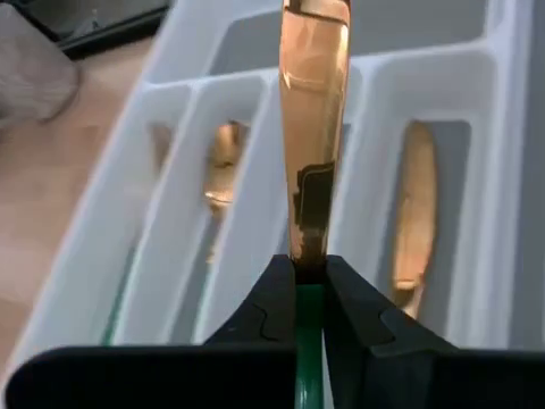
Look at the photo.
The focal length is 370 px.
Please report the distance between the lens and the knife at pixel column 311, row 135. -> 3.0 inches
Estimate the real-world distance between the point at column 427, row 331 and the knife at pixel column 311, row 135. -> 1.7 inches
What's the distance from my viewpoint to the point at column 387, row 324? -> 2.6 inches
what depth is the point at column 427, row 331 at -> 2.5 inches
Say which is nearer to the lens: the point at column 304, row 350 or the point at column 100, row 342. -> the point at column 304, row 350
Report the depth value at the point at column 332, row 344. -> 3.1 inches
